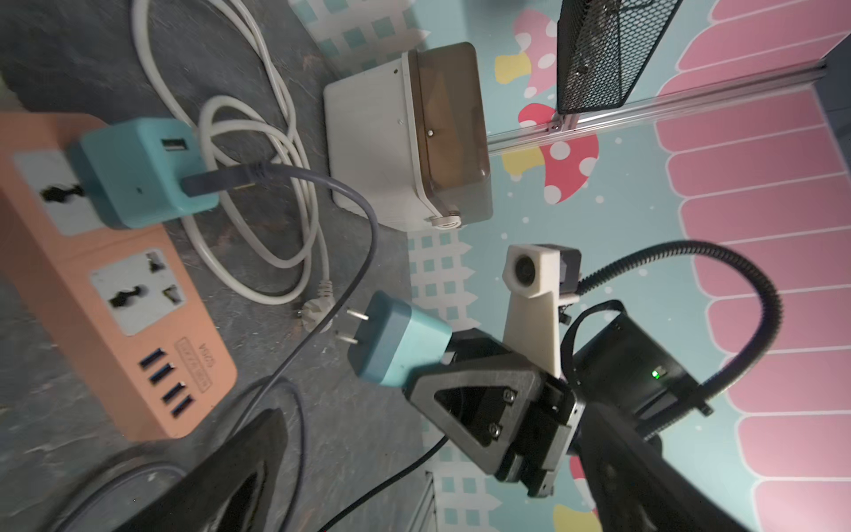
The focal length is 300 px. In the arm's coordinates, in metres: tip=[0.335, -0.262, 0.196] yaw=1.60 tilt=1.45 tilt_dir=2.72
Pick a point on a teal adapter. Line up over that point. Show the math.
Teal adapter: pixel (131, 159)
Spot straight below the gripper: (52, 448)
Error right in the picture ≈ -0.063 m, after correcting for the viewing angle (in raw pixels, the point is right of the landing spot)
Error up in the picture ≈ 0.091 m
Picture right, in the arm's axes = (cos(yaw), sin(yaw)) = (cos(1.60), sin(1.60)) = (-0.029, 1.000)
Picture up, in the arm's axes = (-sin(yaw), cos(yaw)) = (-1.000, -0.029)
Move = error right × picture right + error up × picture up = -0.063 × (-0.029, 1.000) + 0.091 × (-1.000, -0.029) = (-0.089, -0.066) m
Target = tip + move = (0.335, -0.262) + (-0.089, -0.066) = (0.246, -0.328) m
Distance to move = √((-0.089)² + (-0.066)²) = 0.111 m
Lined up before moving (within 0.02 m)? 0.111 ≥ 0.02, so no
